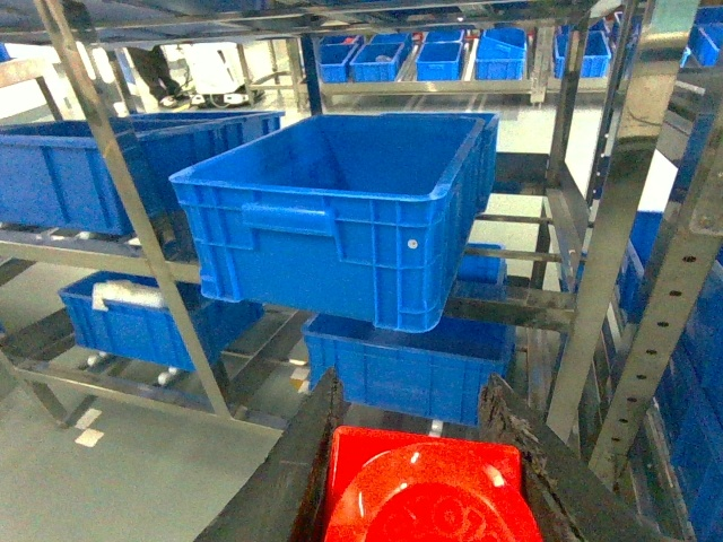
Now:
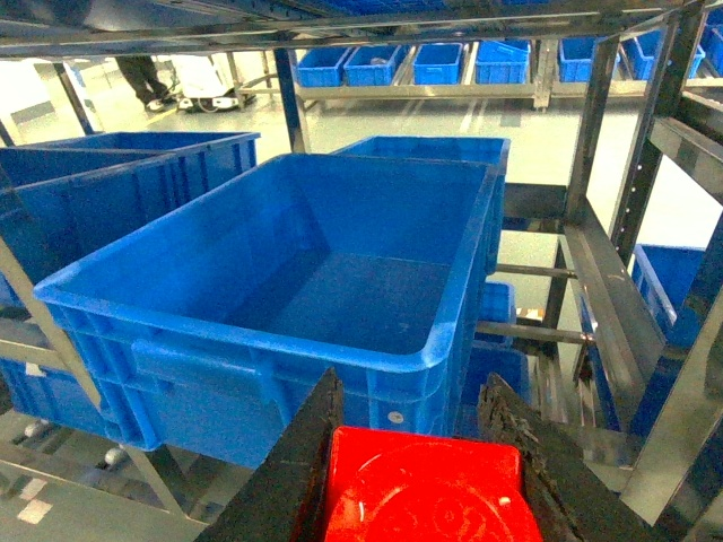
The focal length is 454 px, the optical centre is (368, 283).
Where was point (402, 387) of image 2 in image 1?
[417, 217]
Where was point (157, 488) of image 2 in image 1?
[209, 391]
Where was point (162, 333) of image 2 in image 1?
[260, 196]
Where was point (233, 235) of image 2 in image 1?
[281, 171]
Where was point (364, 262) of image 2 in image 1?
hidden
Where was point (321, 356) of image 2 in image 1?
[367, 196]
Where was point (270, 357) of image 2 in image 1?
[333, 205]
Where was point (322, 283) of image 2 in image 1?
hidden
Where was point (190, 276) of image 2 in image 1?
hidden
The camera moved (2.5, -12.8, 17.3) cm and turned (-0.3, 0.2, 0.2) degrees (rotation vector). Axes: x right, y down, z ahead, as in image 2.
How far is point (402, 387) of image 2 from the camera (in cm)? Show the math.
Match in image 1: (417, 217)
Lens distortion: small
With the camera's turn undone = (417, 217) rotated by (0.3, -0.2, -0.2) degrees = (415, 214)
Shift in y = 214 - 387 = -173 px
Pixels from centre = 214 - 283 = -69 px
Depth = (focal length · move down - pixels from centre · move ahead) / shift = (454 · (-12.8) - (-69) · 17.3) / (-173) = (-5811.2 - (-1193.7)) / (-173) = -4617.5 / (-173) = 26.7 cm
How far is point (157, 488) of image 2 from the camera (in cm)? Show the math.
Match in image 1: (209, 391)
Lens distortion: small
With the camera's turn undone = (209, 391) rotated by (0.3, -0.2, -0.2) degrees = (208, 389)
Shift in y = 389 - 488 = -99 px
Pixels from centre = 389 - 283 = 106 px
Depth = (focal length · move down - pixels from centre · move ahead) / shift = (454 · (-12.8) - 106 · 17.3) / (-99) = (-5811.2 - 1833.8) / (-99) = -7645 / (-99) = 77.2 cm
